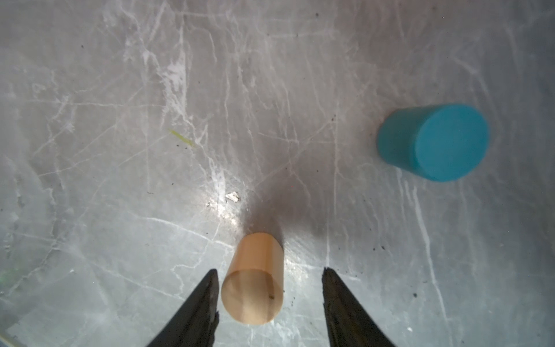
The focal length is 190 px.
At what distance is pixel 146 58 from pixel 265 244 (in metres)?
0.115

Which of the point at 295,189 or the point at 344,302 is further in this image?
the point at 295,189

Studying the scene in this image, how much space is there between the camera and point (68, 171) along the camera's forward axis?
121 millimetres

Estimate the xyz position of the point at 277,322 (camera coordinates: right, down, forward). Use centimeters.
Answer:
(0.4, 9.7, 13.0)

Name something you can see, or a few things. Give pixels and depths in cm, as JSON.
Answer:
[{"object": "tan cylinder", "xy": [254, 289], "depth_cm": 9.1}, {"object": "blue cylinder", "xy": [435, 142], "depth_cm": 7.4}]

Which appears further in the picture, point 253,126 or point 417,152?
point 253,126

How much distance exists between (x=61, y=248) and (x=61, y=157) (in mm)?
61

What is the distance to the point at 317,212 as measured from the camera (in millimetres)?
114

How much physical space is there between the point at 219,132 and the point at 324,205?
0.072m

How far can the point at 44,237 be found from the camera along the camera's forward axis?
0.131m

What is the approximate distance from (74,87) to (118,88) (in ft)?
0.088

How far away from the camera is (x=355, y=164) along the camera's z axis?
10.7 centimetres

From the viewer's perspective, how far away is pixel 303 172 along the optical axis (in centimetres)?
11.0

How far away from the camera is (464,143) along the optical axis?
0.074 metres

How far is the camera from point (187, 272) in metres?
0.128

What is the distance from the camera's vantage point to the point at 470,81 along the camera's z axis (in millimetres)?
96

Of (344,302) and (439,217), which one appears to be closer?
(344,302)

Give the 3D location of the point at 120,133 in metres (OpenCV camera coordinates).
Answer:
(-0.089, -0.019, 0.114)
